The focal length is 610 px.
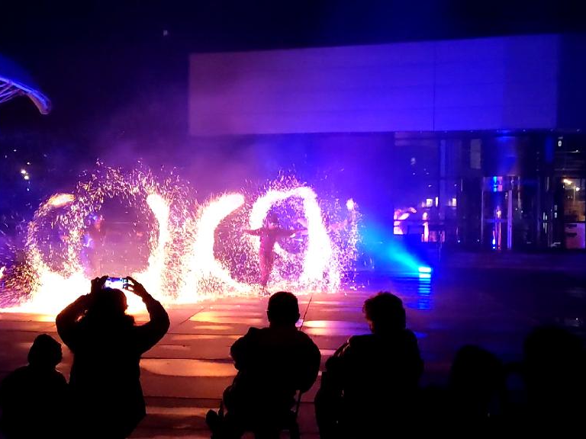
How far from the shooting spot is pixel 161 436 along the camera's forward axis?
466 centimetres

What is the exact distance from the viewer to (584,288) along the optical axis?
16.2m

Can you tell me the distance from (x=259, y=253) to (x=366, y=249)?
1194 centimetres

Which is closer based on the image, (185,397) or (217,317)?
(185,397)

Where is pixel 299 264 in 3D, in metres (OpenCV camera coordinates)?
(0.22, 1.60, 21.43)

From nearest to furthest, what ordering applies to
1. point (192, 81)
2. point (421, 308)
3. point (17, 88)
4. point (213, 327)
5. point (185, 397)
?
point (185, 397), point (213, 327), point (421, 308), point (17, 88), point (192, 81)

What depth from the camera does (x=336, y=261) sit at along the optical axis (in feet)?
73.2

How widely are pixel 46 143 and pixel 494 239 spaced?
83.8ft

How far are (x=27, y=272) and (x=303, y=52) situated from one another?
14938mm

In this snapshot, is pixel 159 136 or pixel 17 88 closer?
pixel 17 88

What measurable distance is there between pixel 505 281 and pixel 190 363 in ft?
43.8

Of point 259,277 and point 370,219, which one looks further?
point 370,219

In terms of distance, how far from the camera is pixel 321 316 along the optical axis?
419 inches

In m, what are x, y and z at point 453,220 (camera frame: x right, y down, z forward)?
(7.02, 0.05, 27.04)

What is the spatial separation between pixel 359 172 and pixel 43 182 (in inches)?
845

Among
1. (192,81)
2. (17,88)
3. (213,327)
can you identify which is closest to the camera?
(213,327)

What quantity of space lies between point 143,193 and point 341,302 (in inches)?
1095

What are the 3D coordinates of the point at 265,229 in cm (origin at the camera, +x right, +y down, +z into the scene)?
(-64, 22, 1388)

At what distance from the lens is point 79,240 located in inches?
565

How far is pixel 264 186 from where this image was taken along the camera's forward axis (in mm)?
26363

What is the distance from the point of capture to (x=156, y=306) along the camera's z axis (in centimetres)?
360

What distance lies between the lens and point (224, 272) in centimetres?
1788

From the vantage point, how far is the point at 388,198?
26158 millimetres
